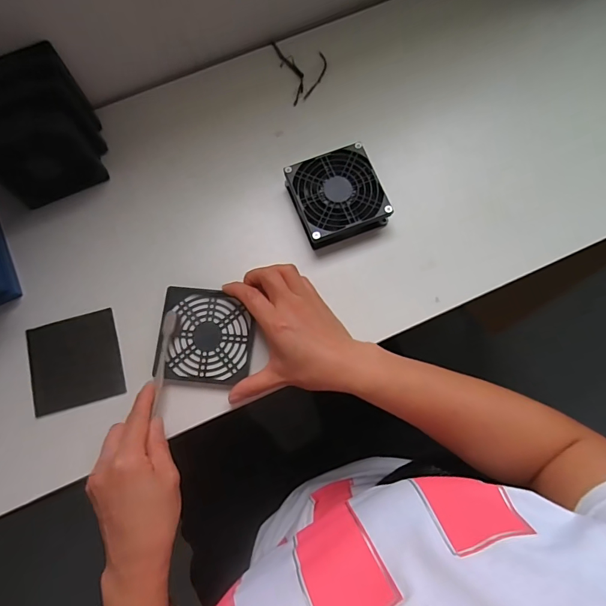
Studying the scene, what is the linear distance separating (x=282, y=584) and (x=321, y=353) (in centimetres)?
17.7

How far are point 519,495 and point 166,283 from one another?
0.368 metres

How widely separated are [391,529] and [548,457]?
162mm

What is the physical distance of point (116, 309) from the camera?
432mm

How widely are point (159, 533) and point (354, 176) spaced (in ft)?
1.251

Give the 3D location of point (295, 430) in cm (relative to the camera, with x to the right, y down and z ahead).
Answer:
(-1.3, 21.5, 69.5)

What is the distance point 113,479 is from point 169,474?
0.147 feet

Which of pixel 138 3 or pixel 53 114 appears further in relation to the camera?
pixel 138 3

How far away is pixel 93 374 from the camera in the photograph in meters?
0.418

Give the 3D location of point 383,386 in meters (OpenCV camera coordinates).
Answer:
(0.073, 0.075, 0.375)

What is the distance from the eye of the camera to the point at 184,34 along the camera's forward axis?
1.575 ft

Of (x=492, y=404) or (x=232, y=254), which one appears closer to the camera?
(x=492, y=404)

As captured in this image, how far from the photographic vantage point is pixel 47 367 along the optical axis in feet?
1.380

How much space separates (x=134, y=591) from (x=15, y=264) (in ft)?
1.145

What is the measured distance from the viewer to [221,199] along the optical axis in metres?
0.474

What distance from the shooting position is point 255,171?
18.88 inches

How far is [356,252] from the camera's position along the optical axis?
0.450 metres

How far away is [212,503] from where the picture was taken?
63.7 cm

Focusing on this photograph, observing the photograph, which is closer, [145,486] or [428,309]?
[145,486]

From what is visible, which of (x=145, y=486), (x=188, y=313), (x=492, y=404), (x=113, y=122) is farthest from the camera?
(x=113, y=122)

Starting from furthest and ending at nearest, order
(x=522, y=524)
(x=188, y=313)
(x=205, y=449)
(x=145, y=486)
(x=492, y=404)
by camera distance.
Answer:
(x=205, y=449), (x=188, y=313), (x=492, y=404), (x=145, y=486), (x=522, y=524)

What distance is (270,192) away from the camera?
1.548 feet

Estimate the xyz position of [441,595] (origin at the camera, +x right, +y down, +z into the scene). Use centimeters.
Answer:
(7.7, 16.4, 23.5)
